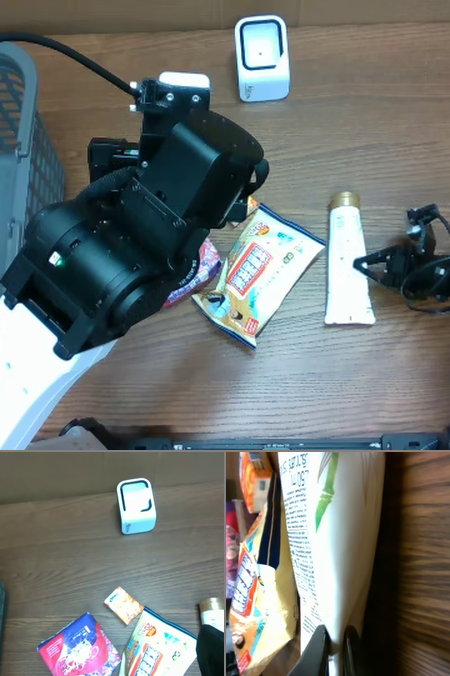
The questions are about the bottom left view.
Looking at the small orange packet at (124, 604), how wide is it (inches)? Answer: 2.9 in
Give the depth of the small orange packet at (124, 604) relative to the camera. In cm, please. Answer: It's about 45.8 cm away.
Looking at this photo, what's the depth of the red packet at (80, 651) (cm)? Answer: About 39.9 cm from the camera.
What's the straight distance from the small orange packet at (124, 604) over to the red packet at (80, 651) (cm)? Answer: Approximately 13.9 cm.
